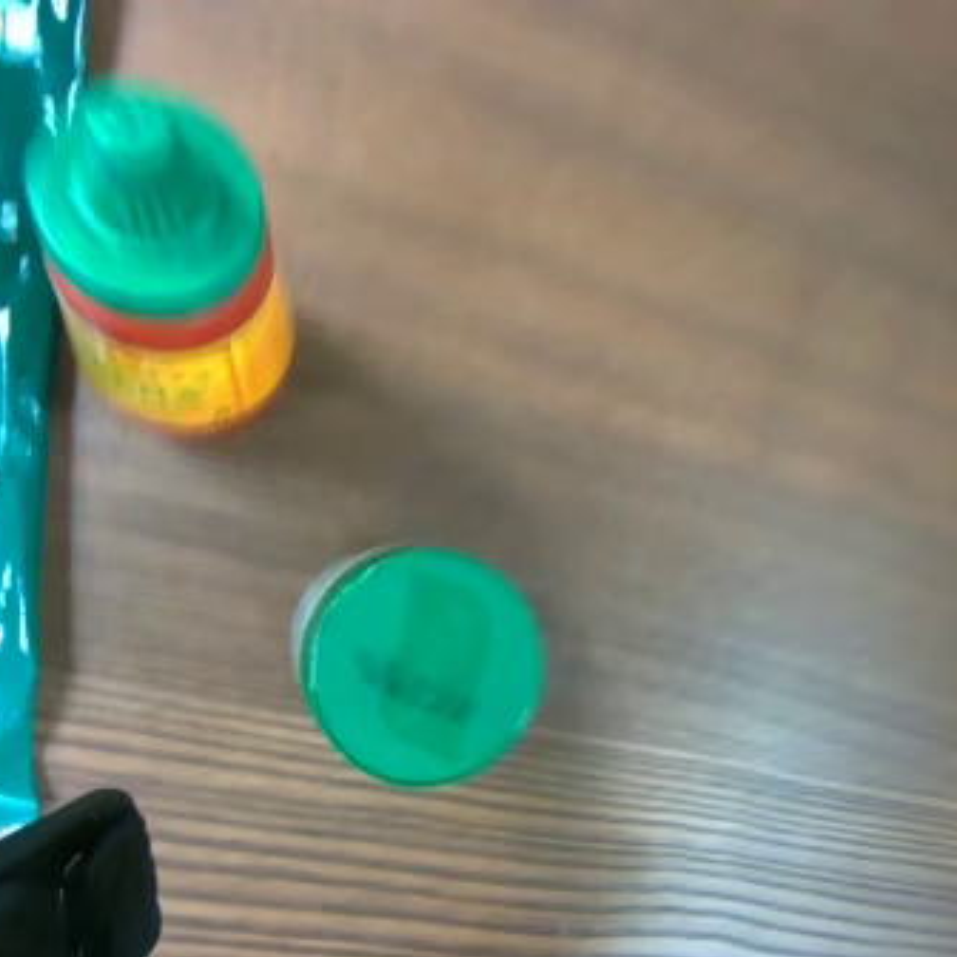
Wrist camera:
Since the bottle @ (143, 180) won't move, the green round lid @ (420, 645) must go to the left in the image to meet it.
toward the bottle, the camera-relative depth direction for the green round lid: closer
the on-screen vertical direction for getting the bottle to the green round lid is down
